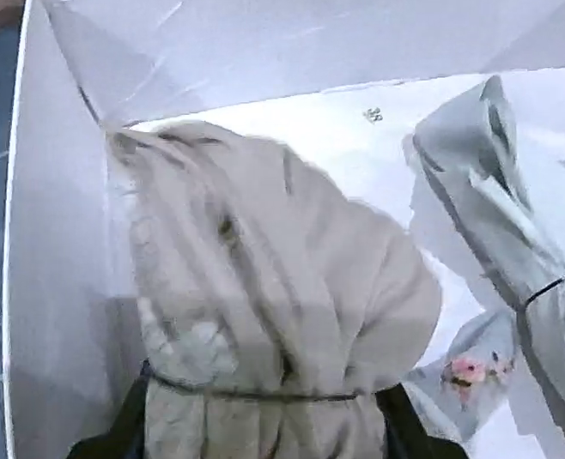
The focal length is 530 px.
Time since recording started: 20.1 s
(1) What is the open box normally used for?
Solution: Holding or storing things
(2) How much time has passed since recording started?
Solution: 20.1 seconds
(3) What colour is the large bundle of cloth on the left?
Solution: Beige
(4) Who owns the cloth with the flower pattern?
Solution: The photo can't tell who owns it.
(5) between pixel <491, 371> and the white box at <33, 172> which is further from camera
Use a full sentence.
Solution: Out of pixel <491, 371> and the white box at <33, 172>, the one further from the camera is pixel <491, 371>.
